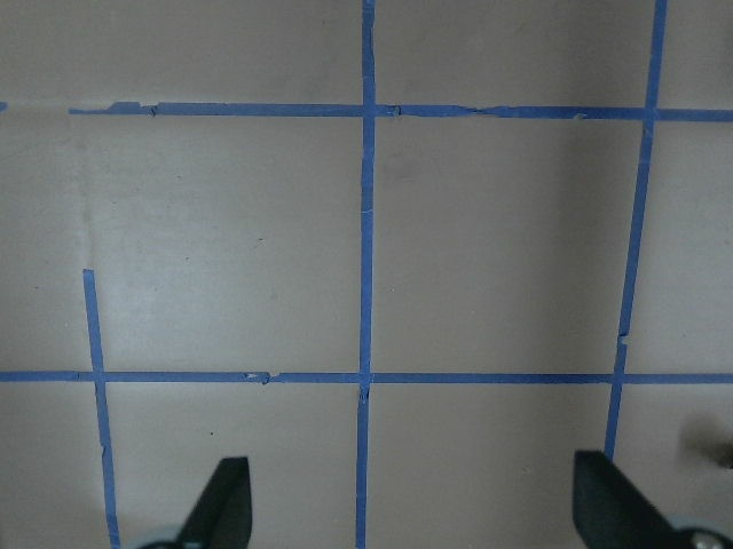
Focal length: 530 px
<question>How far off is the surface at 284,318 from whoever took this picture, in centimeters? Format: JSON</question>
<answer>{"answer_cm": 48.3}</answer>
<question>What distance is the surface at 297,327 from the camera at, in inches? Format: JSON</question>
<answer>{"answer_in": 19.1}</answer>
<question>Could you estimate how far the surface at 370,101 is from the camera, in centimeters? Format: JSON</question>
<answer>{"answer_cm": 44.4}</answer>
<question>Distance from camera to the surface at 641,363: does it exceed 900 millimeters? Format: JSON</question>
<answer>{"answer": false}</answer>
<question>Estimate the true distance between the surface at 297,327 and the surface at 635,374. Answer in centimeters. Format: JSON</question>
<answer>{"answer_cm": 31.8}</answer>
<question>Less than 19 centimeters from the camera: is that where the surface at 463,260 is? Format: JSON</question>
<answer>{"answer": false}</answer>
